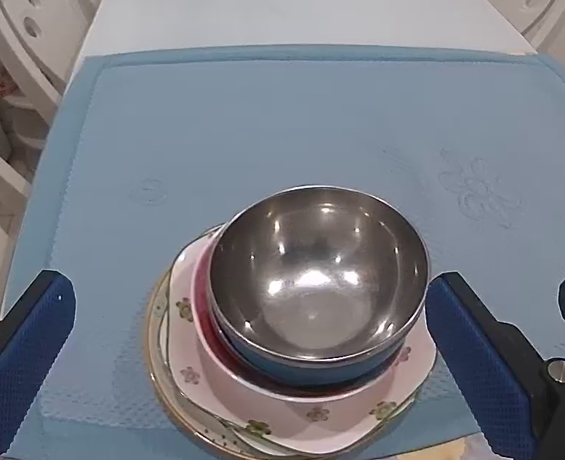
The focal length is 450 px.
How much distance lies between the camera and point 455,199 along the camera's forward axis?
40.6 centimetres

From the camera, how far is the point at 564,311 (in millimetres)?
135

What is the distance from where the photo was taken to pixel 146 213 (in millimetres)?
365

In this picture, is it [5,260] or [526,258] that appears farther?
[5,260]

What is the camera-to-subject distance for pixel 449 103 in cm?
49.5

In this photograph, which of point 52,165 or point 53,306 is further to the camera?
point 52,165

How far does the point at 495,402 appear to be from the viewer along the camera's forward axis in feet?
0.260

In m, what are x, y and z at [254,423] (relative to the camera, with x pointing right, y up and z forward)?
(-0.014, -0.112, 0.238)

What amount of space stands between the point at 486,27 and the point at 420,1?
0.129m

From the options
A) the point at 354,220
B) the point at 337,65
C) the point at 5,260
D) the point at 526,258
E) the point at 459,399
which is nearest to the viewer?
the point at 354,220

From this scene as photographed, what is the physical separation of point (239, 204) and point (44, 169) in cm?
19.2

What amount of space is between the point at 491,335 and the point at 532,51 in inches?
28.84

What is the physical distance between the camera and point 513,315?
335 mm

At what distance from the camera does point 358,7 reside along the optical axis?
2.116 feet

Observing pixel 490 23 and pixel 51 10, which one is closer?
pixel 51 10

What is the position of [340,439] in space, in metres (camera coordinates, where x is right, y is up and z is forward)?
(0.035, -0.123, 0.236)

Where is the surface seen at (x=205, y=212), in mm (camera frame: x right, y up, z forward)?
(-65, 14, 372)

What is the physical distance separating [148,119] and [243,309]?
292mm

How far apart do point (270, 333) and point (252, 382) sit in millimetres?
26

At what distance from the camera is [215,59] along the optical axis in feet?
1.657

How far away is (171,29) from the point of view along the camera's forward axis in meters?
0.561

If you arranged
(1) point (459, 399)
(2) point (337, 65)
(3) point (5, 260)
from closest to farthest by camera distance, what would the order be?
(1) point (459, 399) → (3) point (5, 260) → (2) point (337, 65)

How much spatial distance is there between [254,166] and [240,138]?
0.039 m
